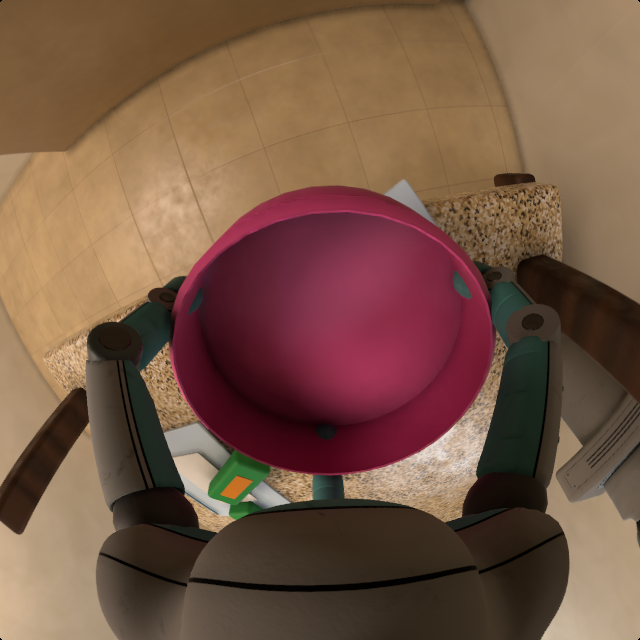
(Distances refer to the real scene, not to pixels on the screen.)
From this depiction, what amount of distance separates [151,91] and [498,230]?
1.224 meters

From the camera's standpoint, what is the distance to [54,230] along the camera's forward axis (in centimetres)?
84.9

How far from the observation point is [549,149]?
0.587m

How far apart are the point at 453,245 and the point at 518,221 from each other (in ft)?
0.670

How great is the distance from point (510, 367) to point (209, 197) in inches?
40.38

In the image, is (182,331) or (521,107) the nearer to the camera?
(182,331)

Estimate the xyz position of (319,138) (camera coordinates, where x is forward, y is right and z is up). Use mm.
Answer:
(781, -2, 616)

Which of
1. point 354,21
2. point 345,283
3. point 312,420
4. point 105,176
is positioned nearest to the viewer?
point 345,283

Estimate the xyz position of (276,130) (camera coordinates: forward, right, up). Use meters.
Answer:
(0.764, -0.148, 0.647)

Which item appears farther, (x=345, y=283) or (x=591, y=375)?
(x=591, y=375)

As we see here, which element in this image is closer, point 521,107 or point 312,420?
point 312,420

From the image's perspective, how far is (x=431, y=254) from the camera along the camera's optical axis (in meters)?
0.139

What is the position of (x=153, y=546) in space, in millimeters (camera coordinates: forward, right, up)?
(32, -32, -43)

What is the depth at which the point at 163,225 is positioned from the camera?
89.8cm

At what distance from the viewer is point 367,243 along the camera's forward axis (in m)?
0.137

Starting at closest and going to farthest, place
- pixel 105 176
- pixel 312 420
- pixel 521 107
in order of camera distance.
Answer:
pixel 312 420
pixel 521 107
pixel 105 176

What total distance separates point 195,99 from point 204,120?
0.343 feet

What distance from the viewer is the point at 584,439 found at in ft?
1.038

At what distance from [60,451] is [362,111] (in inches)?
45.36

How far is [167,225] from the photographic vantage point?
0.900m

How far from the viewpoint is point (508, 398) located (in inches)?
2.46

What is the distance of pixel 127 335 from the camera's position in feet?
0.265

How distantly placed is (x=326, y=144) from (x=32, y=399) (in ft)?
8.090
